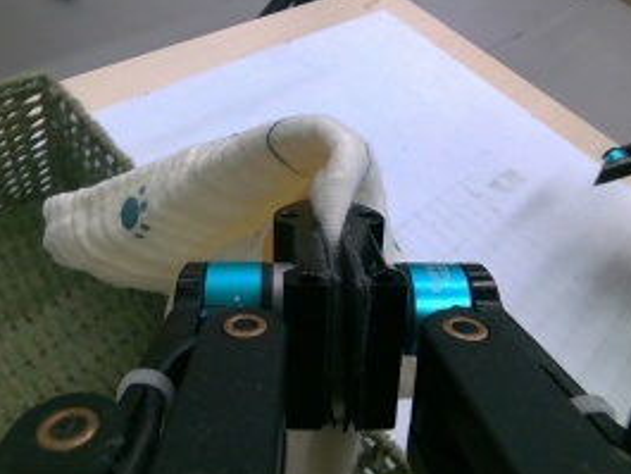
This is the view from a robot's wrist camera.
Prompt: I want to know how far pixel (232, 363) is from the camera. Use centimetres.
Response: 6.4

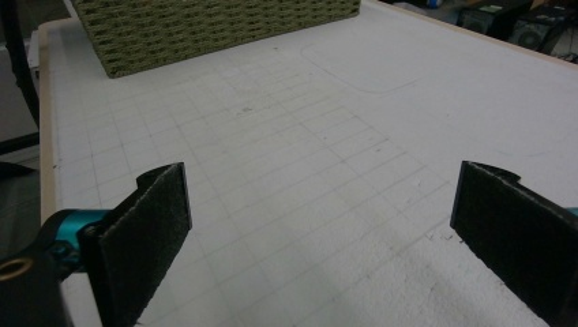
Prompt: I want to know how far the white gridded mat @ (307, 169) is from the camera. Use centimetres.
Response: 22.4

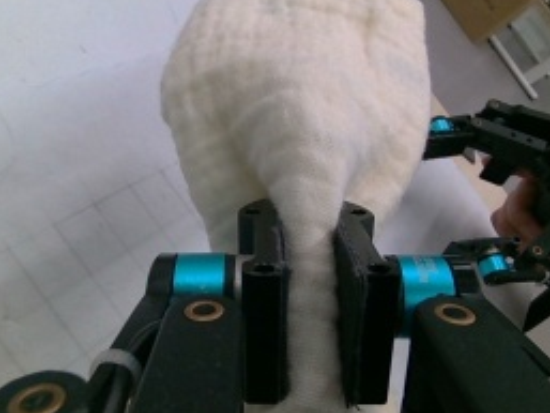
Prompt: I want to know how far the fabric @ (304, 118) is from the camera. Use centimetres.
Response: 9.7

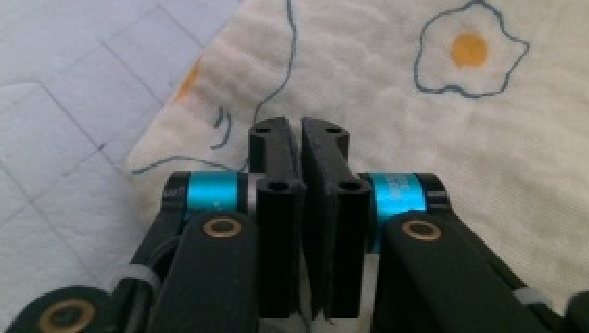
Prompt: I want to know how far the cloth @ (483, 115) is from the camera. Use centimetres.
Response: 11.5

